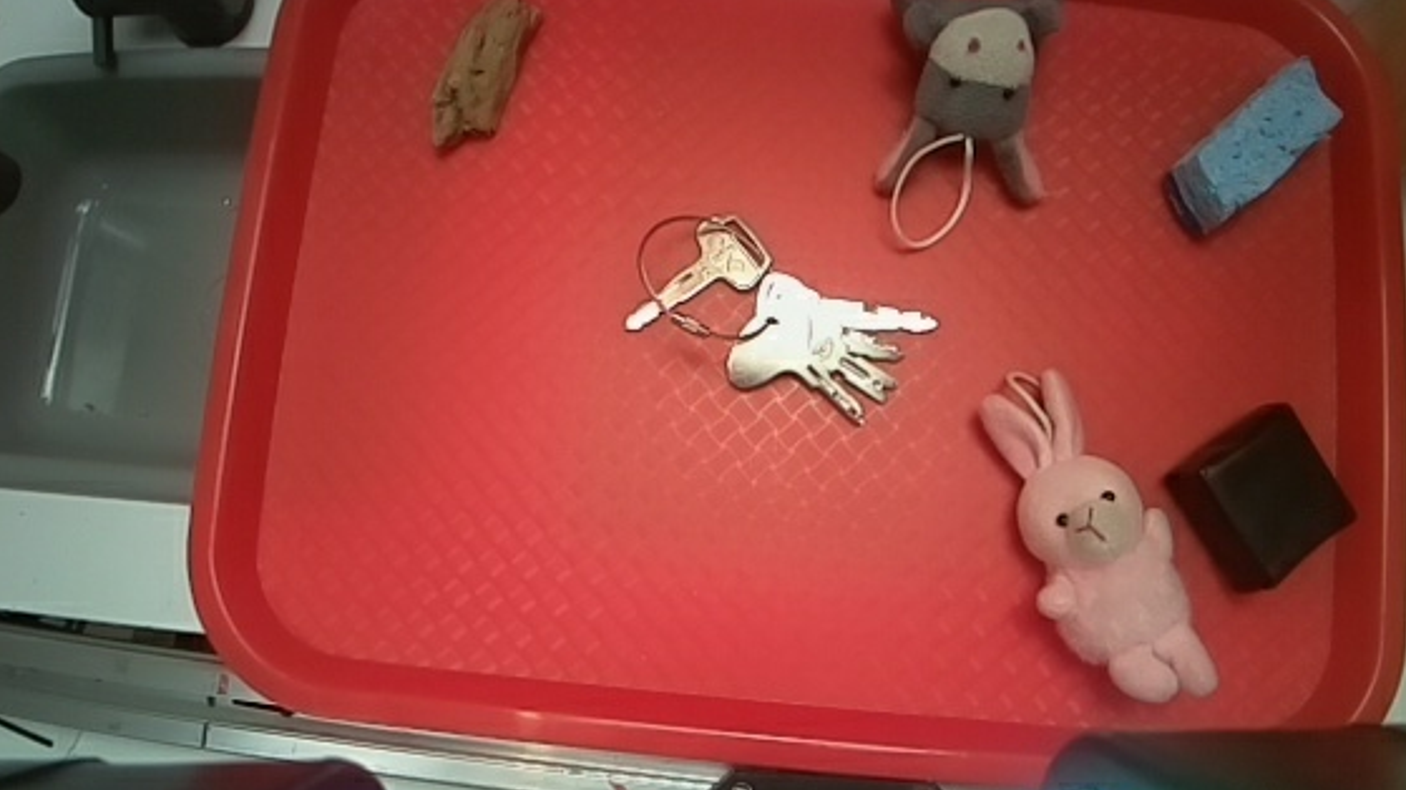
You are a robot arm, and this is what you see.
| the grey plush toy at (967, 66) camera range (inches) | 10 |
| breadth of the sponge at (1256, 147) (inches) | 1 |
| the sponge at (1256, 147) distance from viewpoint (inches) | 11 |
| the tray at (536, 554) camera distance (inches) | 11 |
